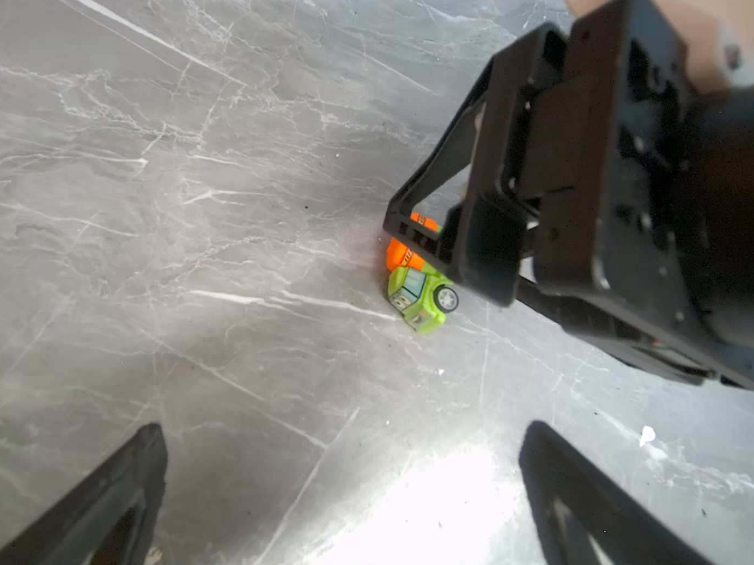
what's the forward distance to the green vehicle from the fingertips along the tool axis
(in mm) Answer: About 75 millimeters.
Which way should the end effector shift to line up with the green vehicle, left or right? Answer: Right.
